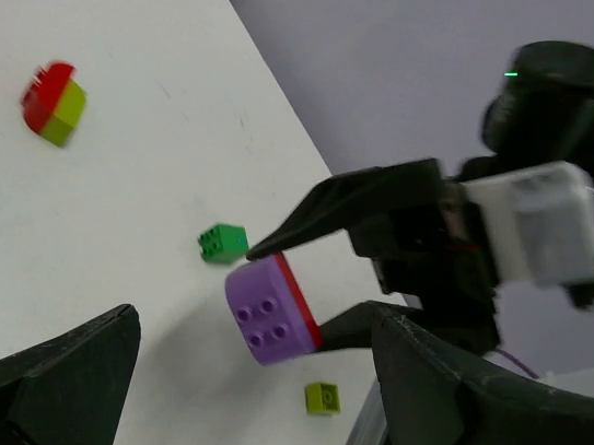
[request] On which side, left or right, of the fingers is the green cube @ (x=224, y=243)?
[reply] left
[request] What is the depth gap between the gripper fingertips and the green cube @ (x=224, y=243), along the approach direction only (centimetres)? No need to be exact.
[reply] 22 centimetres
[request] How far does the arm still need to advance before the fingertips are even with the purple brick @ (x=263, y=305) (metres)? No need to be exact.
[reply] 0.06 metres
